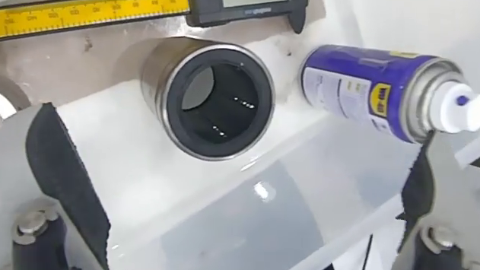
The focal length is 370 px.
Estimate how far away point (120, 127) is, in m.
0.210
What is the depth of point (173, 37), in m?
0.207
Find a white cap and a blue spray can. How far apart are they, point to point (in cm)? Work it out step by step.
White cap: at (459, 109), depth ≈ 15.5 cm
Blue spray can: at (405, 95), depth ≈ 16.5 cm
Gap across the image ≈ 2.1 cm
Depth gap = 16.5 - 15.5 = 1.0 cm
Total distance = √(gap across the image² + depth gap²) = √(2.1² + 1.0²) = 2.3 cm
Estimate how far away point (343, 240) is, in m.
0.170
